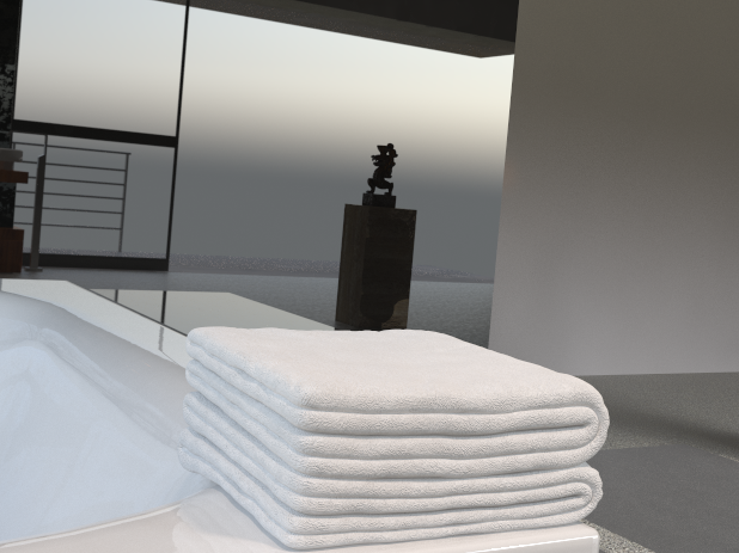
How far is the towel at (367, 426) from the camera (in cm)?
101.3
